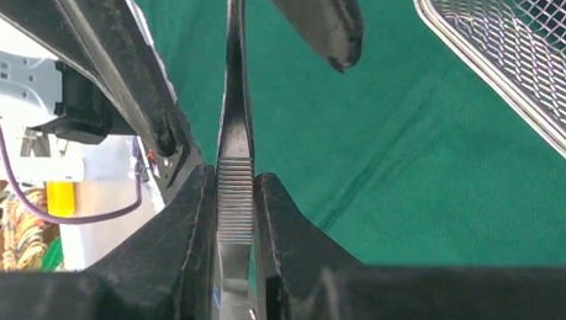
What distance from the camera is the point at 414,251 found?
0.316 meters

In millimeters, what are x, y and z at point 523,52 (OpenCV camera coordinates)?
(99, -45, 224)

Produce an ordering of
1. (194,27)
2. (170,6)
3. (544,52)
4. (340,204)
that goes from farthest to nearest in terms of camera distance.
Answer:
(170,6) → (194,27) → (340,204) → (544,52)

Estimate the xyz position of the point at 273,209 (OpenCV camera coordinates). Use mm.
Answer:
(-2, 10, 109)

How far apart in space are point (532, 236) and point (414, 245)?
0.072 m

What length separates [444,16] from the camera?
218 millimetres

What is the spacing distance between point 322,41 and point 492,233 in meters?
0.193

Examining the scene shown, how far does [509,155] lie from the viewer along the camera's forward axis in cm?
26.6

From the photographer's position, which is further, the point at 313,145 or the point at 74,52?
the point at 313,145

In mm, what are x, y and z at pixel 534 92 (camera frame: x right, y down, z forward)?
(89, -24, 194)

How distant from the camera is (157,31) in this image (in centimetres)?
66.5

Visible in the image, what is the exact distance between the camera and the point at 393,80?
32.7cm

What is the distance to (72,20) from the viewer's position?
123mm

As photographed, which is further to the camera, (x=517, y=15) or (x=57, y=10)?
(x=517, y=15)

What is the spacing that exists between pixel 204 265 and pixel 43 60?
504 mm

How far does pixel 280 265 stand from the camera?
82mm

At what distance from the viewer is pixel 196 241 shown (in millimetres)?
92

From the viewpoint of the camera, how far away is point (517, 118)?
0.262 m

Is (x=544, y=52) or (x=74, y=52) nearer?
(x=74, y=52)

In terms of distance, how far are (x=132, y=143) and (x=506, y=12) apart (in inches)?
22.33

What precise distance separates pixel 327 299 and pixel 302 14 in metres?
0.090

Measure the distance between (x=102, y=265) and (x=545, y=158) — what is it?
0.225 metres

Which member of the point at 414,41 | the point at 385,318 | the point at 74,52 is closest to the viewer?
the point at 385,318
